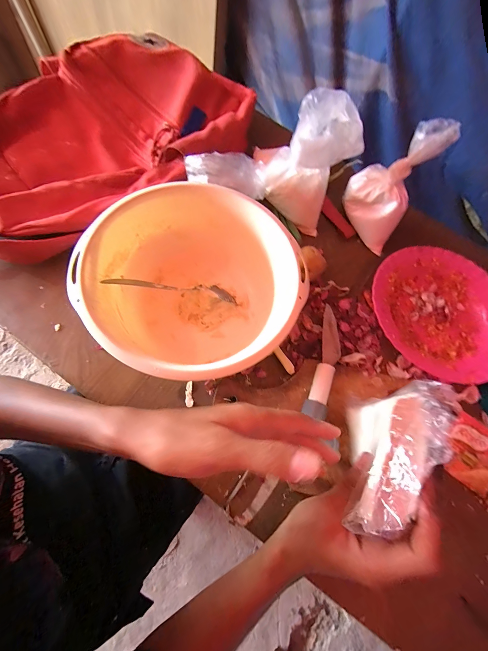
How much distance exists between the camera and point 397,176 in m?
0.391

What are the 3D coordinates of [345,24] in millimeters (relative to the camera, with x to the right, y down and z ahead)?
(209, -623, 582)

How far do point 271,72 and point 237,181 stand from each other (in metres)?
0.578

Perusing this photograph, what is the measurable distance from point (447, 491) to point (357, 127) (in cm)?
48.5

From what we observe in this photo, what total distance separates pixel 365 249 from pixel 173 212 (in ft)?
1.061

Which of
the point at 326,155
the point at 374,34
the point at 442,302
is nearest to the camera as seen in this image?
the point at 326,155

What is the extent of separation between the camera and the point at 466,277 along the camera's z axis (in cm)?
43.8

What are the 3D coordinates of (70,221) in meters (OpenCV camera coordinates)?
(-0.230, -0.135, 0.343)

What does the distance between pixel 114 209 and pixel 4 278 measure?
0.700 ft

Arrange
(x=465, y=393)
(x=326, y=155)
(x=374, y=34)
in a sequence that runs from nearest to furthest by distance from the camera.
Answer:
(x=326, y=155) < (x=465, y=393) < (x=374, y=34)

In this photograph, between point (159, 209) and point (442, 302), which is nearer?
point (159, 209)

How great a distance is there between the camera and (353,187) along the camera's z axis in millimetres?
427

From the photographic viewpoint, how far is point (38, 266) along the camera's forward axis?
37.1 cm

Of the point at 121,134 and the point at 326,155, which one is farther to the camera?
the point at 121,134

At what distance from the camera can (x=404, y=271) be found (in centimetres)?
43.0

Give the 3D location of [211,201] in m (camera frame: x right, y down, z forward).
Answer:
(-0.043, -0.161, 0.349)

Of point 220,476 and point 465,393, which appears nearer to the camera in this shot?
point 220,476

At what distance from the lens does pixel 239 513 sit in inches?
11.50

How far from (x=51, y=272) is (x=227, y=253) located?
0.843ft

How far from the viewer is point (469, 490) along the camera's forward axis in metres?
0.326

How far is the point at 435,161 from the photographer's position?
0.613m

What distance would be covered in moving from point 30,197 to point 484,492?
702 mm

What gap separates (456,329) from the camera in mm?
409
